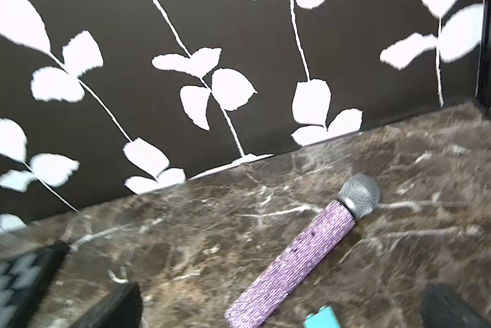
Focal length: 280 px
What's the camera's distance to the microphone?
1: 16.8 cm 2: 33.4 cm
2
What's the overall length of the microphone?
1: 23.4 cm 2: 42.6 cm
1
